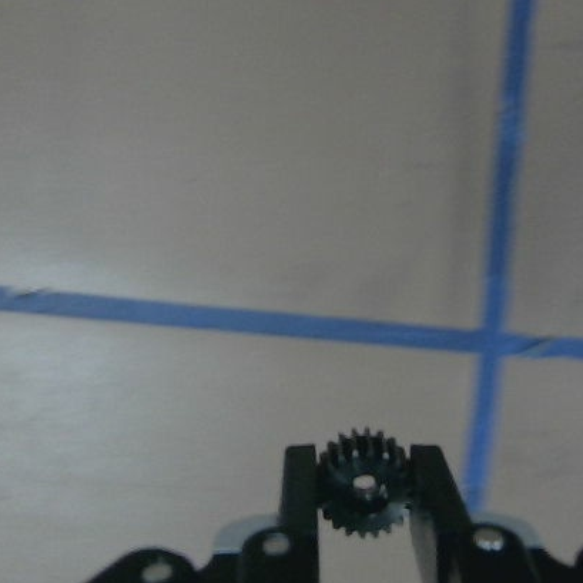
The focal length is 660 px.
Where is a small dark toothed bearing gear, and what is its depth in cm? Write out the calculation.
Location: (362, 471)
Edge pixels: (320, 488), (408, 478)
Size in the image = sqrt((408 - 320)^2 + (488 - 478)^2) = 89 px
Actual size: about 1.9 cm
Distance = focal length * actual size / size in the image = 660 * 1.9 / 89 = 14.1 cm
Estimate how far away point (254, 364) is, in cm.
26.7
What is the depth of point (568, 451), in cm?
27.5
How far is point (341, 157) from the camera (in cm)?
25.7
